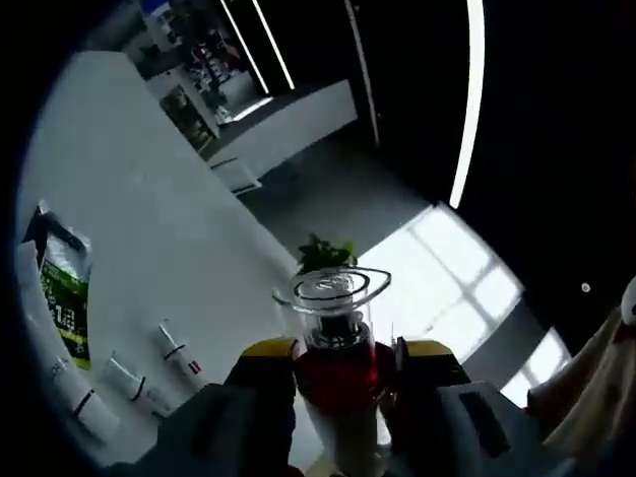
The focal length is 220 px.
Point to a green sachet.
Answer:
(67,301)

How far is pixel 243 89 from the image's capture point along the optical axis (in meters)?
4.590

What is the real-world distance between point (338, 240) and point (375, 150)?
5.779 ft

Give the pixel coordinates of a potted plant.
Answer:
(321,252)

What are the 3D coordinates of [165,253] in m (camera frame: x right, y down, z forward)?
(-0.280, 0.023, 0.316)

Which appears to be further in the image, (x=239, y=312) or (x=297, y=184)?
(x=297, y=184)

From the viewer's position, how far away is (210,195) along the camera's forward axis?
2.464ft

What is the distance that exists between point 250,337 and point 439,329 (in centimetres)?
218.8

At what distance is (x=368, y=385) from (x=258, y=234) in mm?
1112

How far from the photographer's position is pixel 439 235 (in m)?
2.368

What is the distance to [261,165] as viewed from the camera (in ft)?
9.137

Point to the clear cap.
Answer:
(339, 294)

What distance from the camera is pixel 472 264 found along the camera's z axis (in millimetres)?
2055

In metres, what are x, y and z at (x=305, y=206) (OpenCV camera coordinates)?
(-0.188, -0.467, 3.121)

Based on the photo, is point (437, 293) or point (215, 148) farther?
point (215, 148)

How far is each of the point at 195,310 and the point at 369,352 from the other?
33.4 cm

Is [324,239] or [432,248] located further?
[324,239]

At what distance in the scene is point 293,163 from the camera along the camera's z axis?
11.907ft

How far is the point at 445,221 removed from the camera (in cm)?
242.4

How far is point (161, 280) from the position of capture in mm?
268
